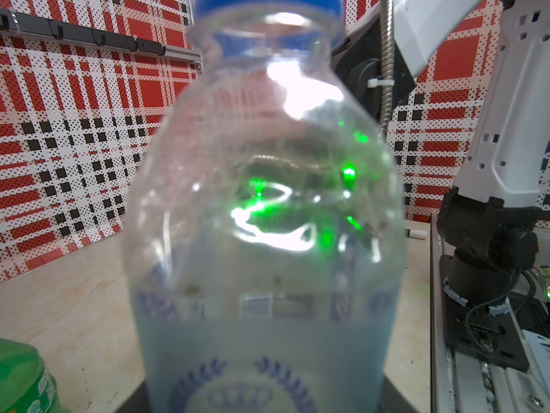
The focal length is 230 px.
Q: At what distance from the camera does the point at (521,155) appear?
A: 9.8 inches
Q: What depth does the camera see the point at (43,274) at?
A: 18.1 inches
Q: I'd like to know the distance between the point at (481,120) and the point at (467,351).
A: 9.9 inches
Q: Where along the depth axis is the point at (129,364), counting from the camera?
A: 11.1 inches
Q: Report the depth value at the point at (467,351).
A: 11.1 inches
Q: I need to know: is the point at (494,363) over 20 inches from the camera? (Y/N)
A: N
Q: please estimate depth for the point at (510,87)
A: 9.7 inches
